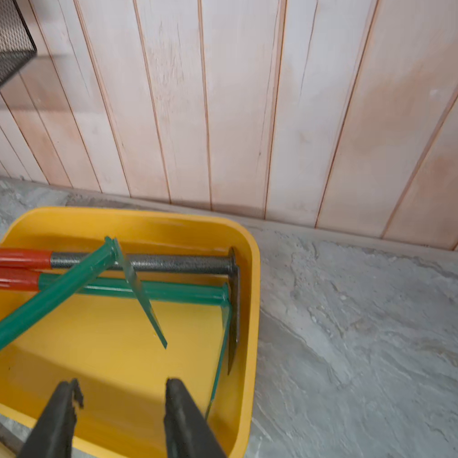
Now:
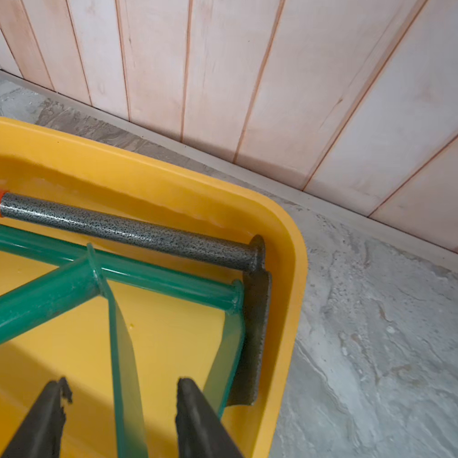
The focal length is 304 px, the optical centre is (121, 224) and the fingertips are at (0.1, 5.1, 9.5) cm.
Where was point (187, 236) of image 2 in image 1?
[181, 257]
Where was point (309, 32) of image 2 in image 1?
[226, 121]
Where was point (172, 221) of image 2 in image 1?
[170, 251]
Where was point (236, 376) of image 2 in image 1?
[228, 351]
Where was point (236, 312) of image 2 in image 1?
[226, 304]
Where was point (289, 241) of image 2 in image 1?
[247, 244]
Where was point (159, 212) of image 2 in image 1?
[161, 248]
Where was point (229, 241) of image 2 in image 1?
[212, 255]
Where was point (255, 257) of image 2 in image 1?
[230, 261]
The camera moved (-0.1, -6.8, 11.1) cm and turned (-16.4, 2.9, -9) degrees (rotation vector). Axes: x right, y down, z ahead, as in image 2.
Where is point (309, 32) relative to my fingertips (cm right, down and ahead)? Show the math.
Same point in image 1: (226, 121)
Lens distortion: small
Corrected for the turn = (226, 121) rotated by (16.4, -2.9, 9) degrees = (247, 34)
Shift in x = 247 - 309 = -62 px
Pixels from centre = 247 - 121 = 126 px
Depth = (focal length * move right - pixels from centre * move ahead) / shift = (304 * (-0.1) - 126 * 11.1) / (-62) = (-30.4 - 1398.6) / (-62) = -1429 / (-62) = 23.0 cm
Right of the camera: about 14.2 cm
Down from the camera: about -13.6 cm
From the fingertips = (right, down, depth) - fingertips = (14.2, -13.6, 23.0) - (0.1, 5.1, 9.5) = (14.1, -18.7, 13.5) cm
Is that point where the fingertips would close? no
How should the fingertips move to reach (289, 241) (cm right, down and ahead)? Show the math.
Same point in image 1: (247, 244)
Lens distortion: small
Corrected for the turn = (247, 244) rotated by (16.4, -2.9, 9) degrees = (233, 175)
Shift in y = 175 - 241 = -66 px
Pixels from centre = 175 - 224 = -49 px
Depth = (focal length * move down - pixels from centre * move ahead) / shift = (304 * (-6.8) - (-49) * 11.1) / (-66) = (-2067.2 - (-543.9)) / (-66) = -1523.3 / (-66) = 23.1 cm
Right of the camera = (x - centre x) * depth / focal length = (289 - 121) * 23.1 / 304 = 12.8 cm
Down from the camera = (y - centre y) * depth / focal length = (241 - 224) * 23.1 / 304 = 1.3 cm
From the fingertips = (right, down, depth) - fingertips = (12.8, 1.3, 23.1) - (0.1, 5.1, 9.5) = (12.7, -3.8, 13.6) cm
Is that point where the fingertips would close? no
